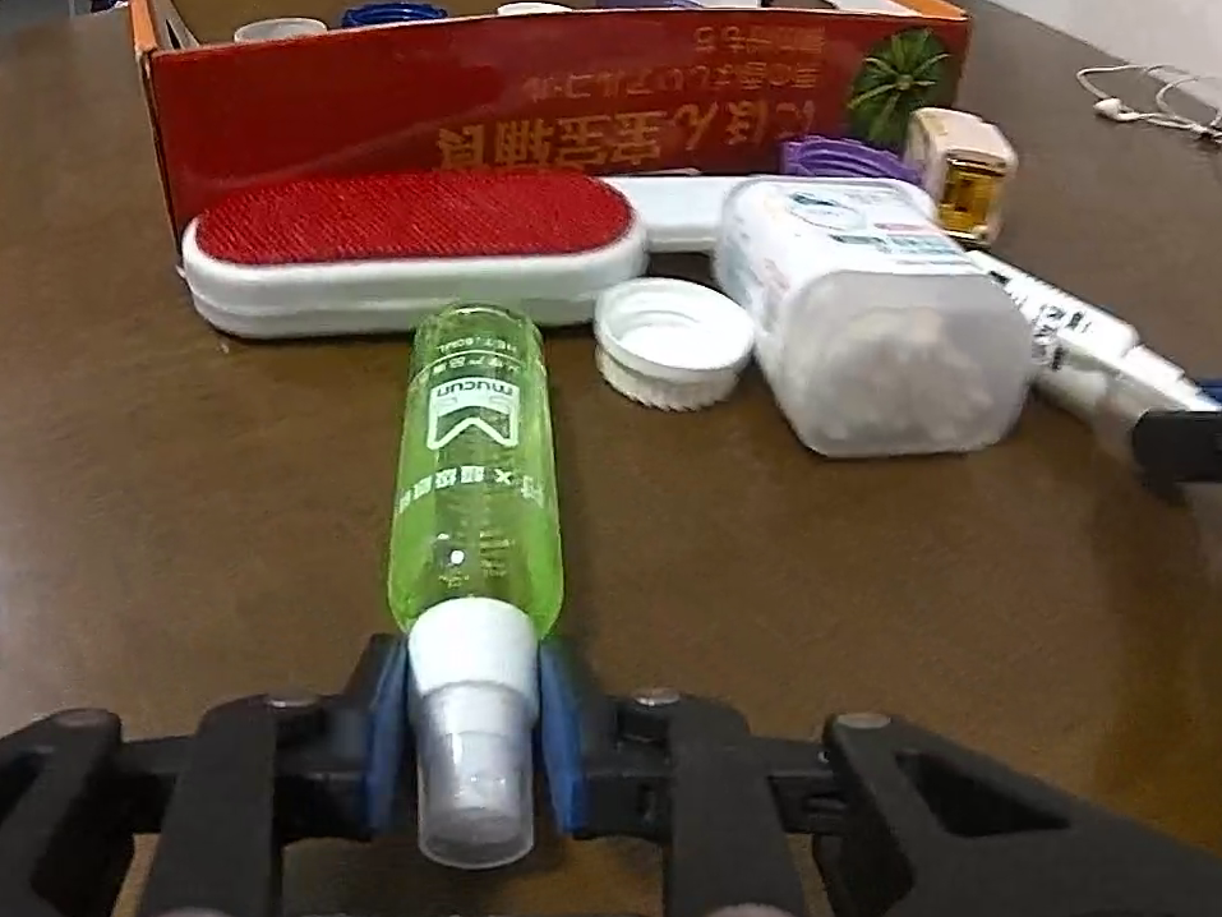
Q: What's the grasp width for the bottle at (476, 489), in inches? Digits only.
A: 1.1
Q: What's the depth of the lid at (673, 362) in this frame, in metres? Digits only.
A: 0.237
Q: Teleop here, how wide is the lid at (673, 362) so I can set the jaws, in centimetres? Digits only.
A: 4.1
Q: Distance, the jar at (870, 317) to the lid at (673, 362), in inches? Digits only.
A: 2.0
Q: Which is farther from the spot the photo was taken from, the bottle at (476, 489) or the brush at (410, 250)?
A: brush
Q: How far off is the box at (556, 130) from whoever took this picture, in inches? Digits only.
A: 12.3
